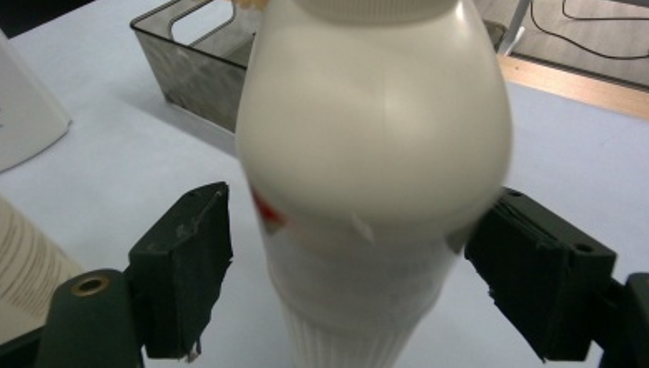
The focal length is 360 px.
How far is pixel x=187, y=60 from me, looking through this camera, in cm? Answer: Roughly 27.5 cm
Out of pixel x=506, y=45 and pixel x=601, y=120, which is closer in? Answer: Pixel x=601, y=120
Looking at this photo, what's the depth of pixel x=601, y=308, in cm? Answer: Roughly 6.9 cm
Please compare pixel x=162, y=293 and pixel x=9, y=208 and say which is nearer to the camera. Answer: Pixel x=162, y=293
